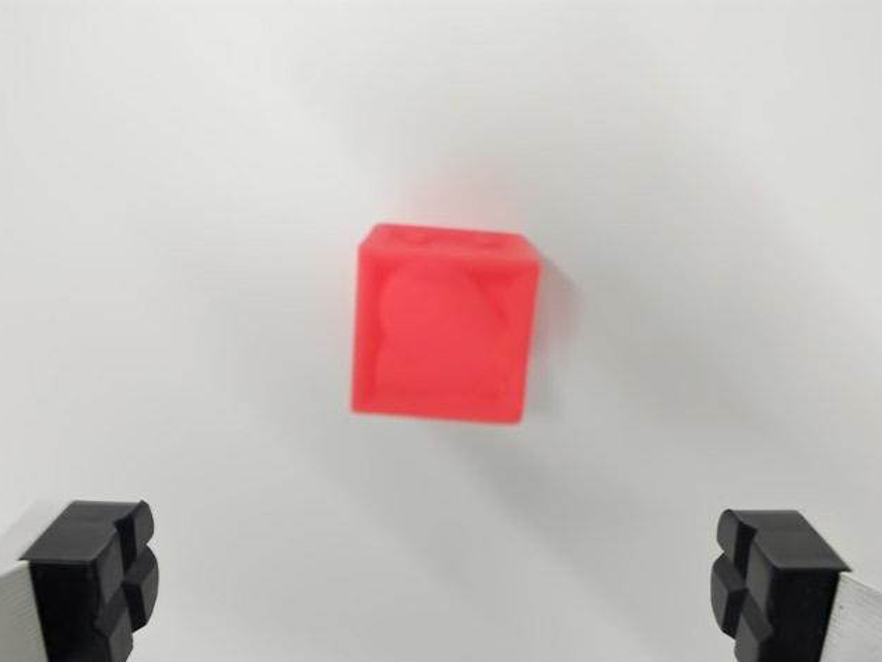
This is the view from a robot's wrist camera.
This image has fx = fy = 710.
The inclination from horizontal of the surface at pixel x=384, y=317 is 5 degrees.
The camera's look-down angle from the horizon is 74 degrees.
